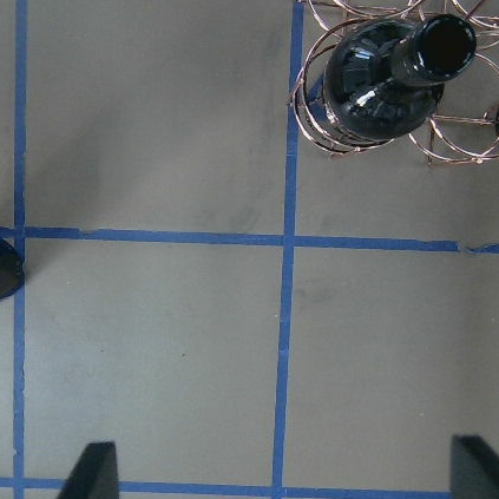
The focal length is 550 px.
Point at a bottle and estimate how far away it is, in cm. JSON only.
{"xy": [387, 71], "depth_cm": 29.0}
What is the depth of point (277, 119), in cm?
48.5
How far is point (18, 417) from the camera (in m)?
0.511
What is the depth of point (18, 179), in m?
0.491
